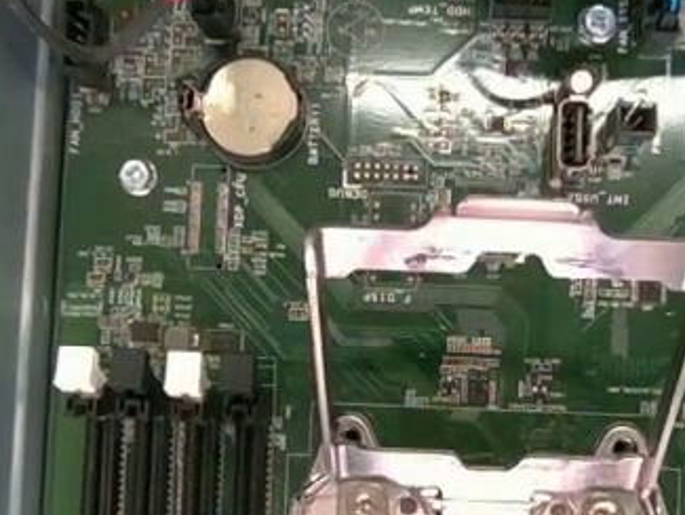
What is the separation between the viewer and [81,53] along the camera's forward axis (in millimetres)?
167

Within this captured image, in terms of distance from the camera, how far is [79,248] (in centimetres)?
18.1

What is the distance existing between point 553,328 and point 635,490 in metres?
0.04

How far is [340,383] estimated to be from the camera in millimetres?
171

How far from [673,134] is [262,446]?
106 mm

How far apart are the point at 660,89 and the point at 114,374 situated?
0.402ft

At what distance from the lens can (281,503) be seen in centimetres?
16.8

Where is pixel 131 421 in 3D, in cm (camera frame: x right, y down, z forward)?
(-4.2, 3.3, 16.9)

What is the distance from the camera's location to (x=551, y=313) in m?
0.17

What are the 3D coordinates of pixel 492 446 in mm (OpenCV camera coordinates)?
(30, 38, 166)

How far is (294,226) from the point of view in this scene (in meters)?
0.18

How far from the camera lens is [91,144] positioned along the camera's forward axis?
184 mm

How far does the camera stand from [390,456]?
0.525 feet

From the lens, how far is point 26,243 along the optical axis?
0.17 meters

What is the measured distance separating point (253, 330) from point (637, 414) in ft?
0.26

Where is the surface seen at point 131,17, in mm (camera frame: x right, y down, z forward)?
(-44, -50, 186)

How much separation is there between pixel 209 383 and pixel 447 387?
0.05 metres
